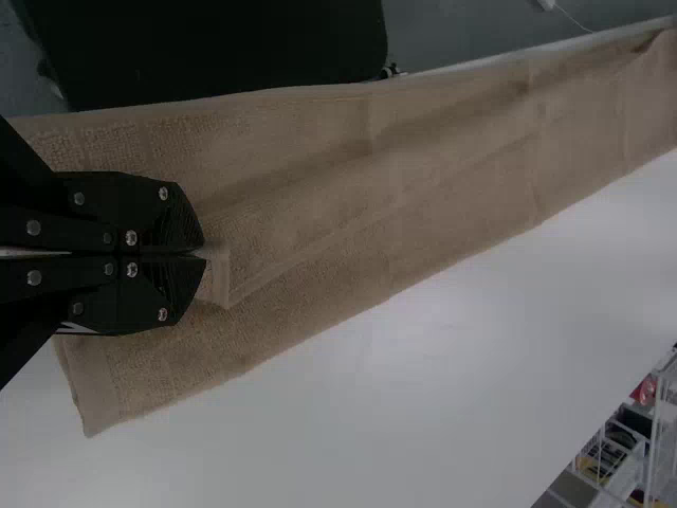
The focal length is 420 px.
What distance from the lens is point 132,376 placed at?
0.793 ft

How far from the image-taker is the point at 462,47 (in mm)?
1460

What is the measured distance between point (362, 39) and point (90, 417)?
81.3 cm

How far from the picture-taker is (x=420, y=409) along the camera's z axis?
0.402 meters

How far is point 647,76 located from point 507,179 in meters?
0.290

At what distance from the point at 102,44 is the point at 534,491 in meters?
0.887

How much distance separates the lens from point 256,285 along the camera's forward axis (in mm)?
274

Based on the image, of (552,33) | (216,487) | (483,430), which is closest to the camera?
(216,487)

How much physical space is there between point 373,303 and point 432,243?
2.94 inches

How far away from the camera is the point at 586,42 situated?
17.73 inches

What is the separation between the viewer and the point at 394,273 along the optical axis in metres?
0.340

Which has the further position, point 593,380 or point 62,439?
point 593,380

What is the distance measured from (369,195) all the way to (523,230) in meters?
0.199

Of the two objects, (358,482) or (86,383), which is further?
(358,482)

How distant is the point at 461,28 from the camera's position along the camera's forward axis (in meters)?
1.440

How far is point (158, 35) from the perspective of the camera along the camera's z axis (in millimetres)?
626

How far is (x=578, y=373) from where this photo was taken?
0.595m

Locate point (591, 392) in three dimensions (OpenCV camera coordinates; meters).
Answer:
(0.383, 0.217, 0.636)

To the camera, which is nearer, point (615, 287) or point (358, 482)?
point (358, 482)

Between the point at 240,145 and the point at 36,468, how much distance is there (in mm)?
211

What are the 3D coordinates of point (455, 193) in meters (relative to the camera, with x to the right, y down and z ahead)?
(0.098, -0.051, 0.364)

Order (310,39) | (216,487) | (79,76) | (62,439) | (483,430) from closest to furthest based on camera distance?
(62,439) → (216,487) → (483,430) → (79,76) → (310,39)

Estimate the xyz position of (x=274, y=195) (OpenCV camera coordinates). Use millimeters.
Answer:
(-45, -37, 274)
